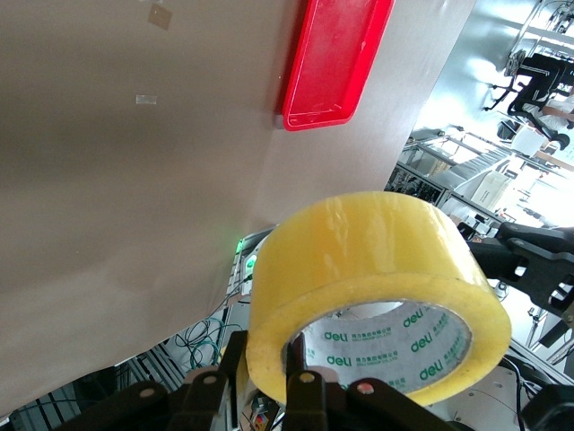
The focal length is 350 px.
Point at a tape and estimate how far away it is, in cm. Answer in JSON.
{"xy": [429, 332], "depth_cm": 17.6}
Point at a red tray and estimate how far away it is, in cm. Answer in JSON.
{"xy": [342, 33], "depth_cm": 73.5}
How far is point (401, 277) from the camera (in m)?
0.11
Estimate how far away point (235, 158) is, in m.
0.71
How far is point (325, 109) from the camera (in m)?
0.85
